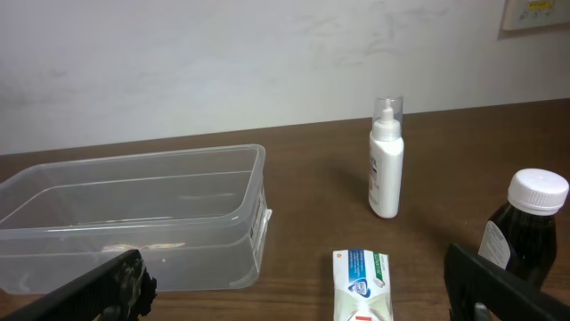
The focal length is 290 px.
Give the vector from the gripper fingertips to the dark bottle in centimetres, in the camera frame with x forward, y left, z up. (11.5, -17.4, -2.2)
